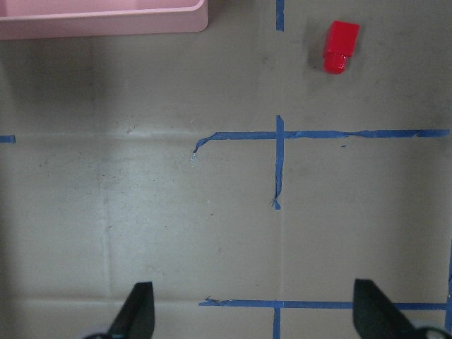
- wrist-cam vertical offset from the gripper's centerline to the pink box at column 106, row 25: up: 20.0 cm
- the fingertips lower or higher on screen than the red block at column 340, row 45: lower
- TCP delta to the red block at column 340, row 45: right: 12.3 cm, up: 17.9 cm, forward: 25.4 cm
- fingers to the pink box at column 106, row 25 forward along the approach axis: 24.4 cm
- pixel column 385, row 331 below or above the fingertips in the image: below
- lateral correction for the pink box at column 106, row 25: left: 15.3 cm
